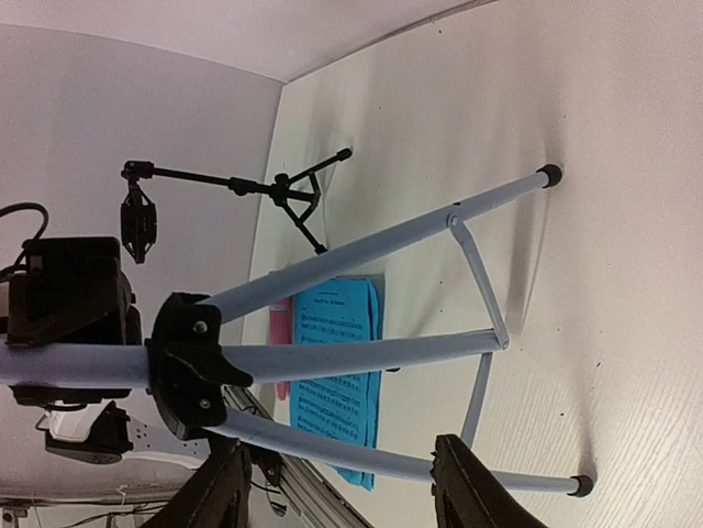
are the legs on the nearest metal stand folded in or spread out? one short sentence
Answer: They're spread out.
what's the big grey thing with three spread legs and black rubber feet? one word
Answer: Tripod
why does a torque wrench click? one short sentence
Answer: It clicks to tell you the set torque has been reached.
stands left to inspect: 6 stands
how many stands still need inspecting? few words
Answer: 6 stands
If I'm looking through this camera, how far away is point (282,106) in inches?
Answer: 31.4
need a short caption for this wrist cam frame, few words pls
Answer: Tripods and blue printed sheets
